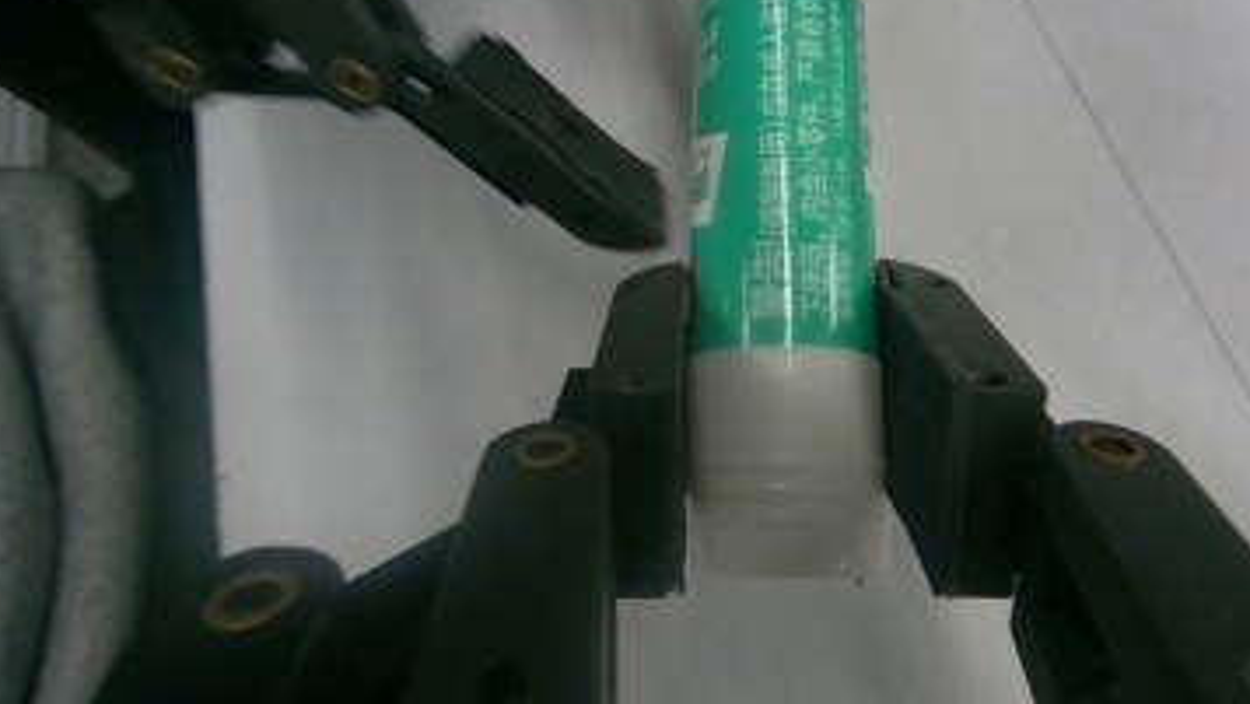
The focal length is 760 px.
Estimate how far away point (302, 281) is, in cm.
17.6
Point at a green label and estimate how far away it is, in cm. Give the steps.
Pixel: (782, 208)
Opposite edges: (695, 145), (863, 145)
Apparent span = 863 - 695 = 168 px
True span ~ 1.9 cm
Depth = focal length * true span / apparent span = 760 * 1.9 / 168 = 8.6 cm
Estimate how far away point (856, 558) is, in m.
0.077
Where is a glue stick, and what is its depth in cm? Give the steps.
Pixel: (782, 362)
Opposite edges: (692, 223), (871, 215)
Apparent span = sqrt((871 - 692)**2 + (223 - 215)**2) = 179 px
True span ~ 1.9 cm
Depth = focal length * true span / apparent span = 760 * 1.9 / 179 = 8.1 cm
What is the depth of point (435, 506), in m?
0.153
